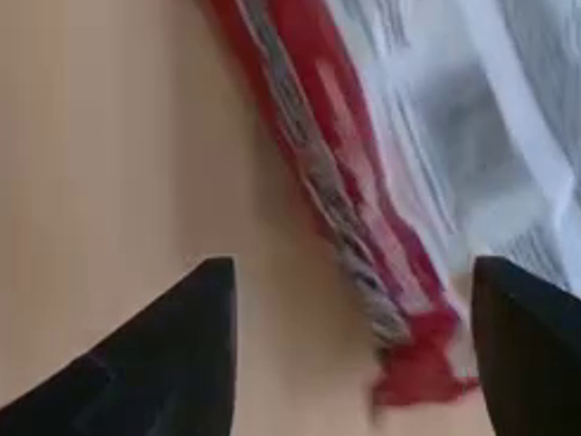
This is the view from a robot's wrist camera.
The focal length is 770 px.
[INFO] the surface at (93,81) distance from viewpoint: 6.1 in
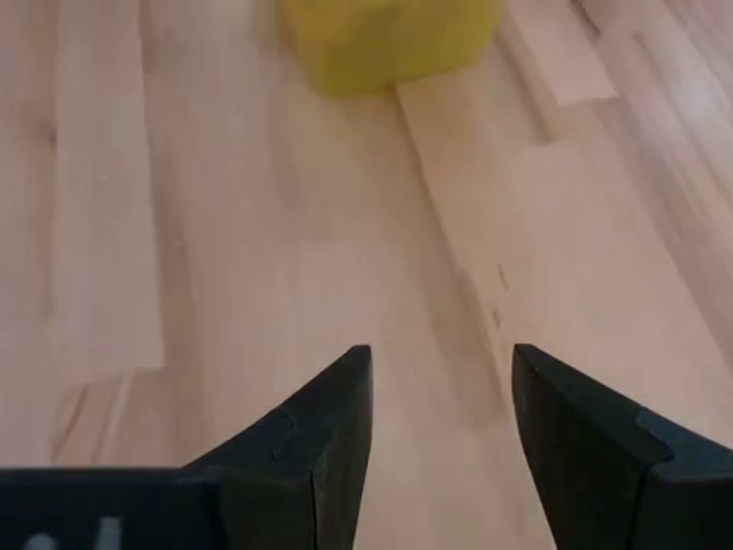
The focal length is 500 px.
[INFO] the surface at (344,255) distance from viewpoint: 9.5 in
